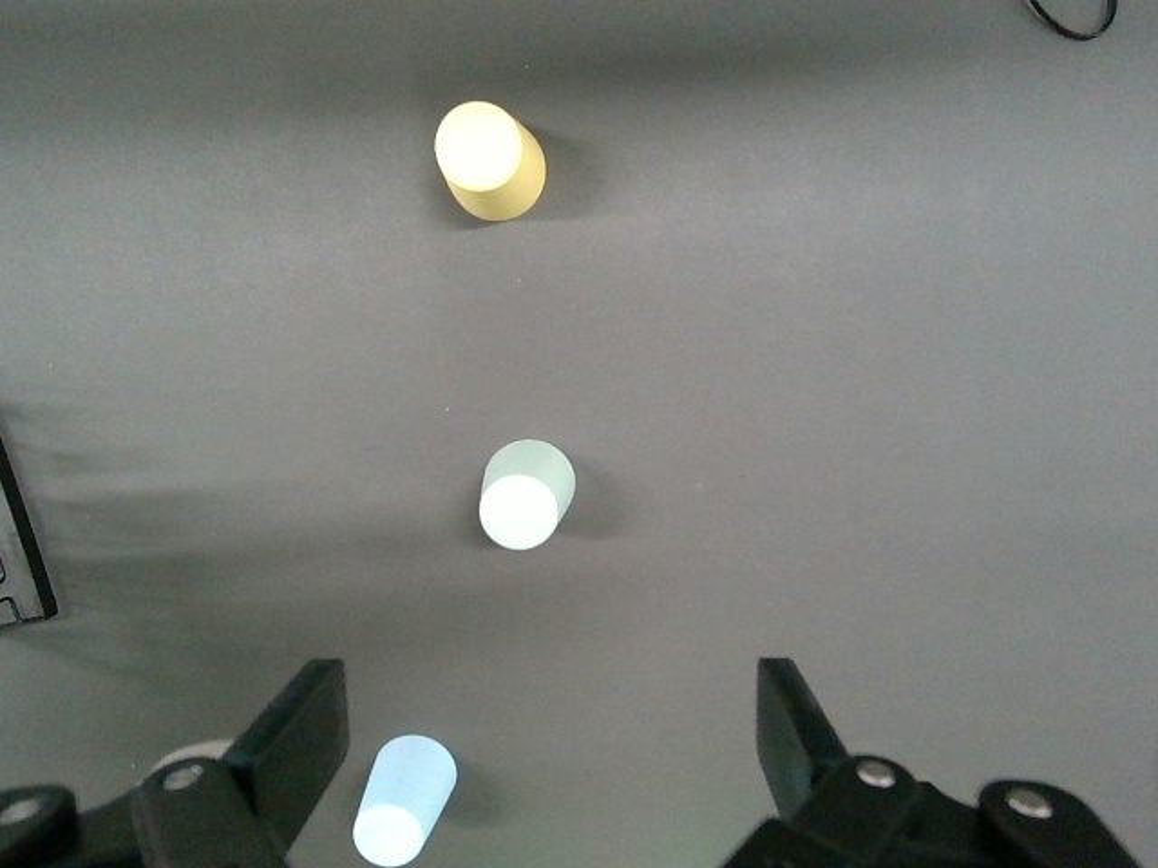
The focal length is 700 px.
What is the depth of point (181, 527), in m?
0.60
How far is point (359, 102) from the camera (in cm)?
53.2
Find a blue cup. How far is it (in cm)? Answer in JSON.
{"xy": [406, 800], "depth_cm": 56.1}
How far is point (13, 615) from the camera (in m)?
0.61
